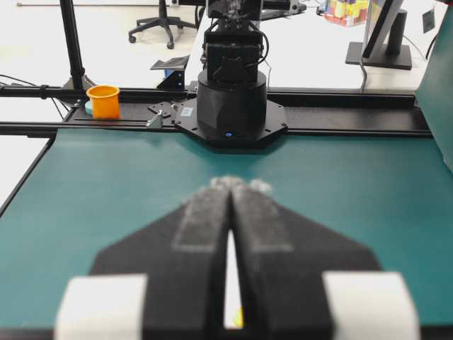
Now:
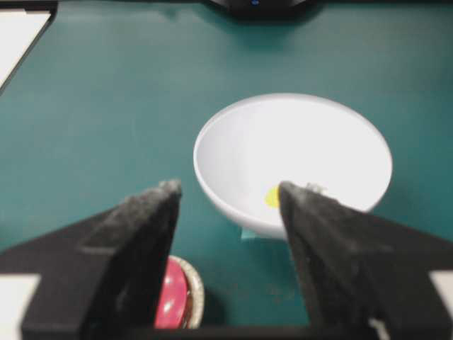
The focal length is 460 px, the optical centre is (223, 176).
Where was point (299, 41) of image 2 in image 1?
[265, 169]
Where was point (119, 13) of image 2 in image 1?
[110, 139]
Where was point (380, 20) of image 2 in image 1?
[332, 152]
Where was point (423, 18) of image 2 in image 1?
[368, 151]
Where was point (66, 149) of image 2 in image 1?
[62, 264]
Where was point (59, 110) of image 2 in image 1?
[56, 227]
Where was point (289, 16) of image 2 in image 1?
[257, 147]
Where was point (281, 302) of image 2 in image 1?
out of view
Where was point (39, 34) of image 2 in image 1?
[39, 157]
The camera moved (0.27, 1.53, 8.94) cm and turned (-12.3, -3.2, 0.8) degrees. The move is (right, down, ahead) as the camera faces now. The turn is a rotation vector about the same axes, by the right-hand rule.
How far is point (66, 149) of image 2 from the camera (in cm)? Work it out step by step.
In image 1: (62, 264)
Lens distortion: small
Without the rotation = (62, 264) rotated by (12.3, 3.2, -0.8) degrees = (93, 166)
Shift in x = 93 - 66 = 27 px
Pixels from centre = 93 - 223 = -130 px
Depth = (focal length × move right - pixels from centre × move ahead) / shift = (460 × 0.27 - (-130) × 8.94) / 27 = (124.2 - (-1162.2)) / 27 = 1286.4 / 27 = 47.6 cm
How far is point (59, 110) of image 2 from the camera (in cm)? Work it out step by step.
In image 1: (56, 227)
Lens distortion: small
Without the rotation = (56, 227) rotated by (12.3, 3.2, -0.8) degrees = (85, 130)
Shift in x = 85 - 59 = 26 px
Pixels from centre = 85 - 223 = -138 px
Depth = (focal length × move right - pixels from centre × move ahead) / shift = (460 × 0.27 - (-138) × 8.94) / 26 = (124.2 - (-1233.72)) / 26 = 1357.92 / 26 = 52.2 cm
